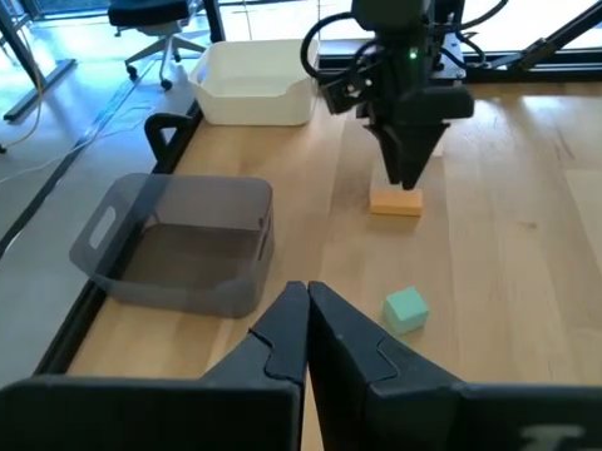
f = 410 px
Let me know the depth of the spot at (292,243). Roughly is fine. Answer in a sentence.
That's 50 centimetres.
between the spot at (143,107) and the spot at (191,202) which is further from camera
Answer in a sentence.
The spot at (143,107) sits farther back.
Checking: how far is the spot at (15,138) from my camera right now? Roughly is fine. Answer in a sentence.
It's 251 centimetres away.
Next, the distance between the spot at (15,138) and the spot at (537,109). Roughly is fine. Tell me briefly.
Approximately 294 centimetres.
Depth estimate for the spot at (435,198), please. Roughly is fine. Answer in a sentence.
The spot at (435,198) sits about 53 centimetres away.
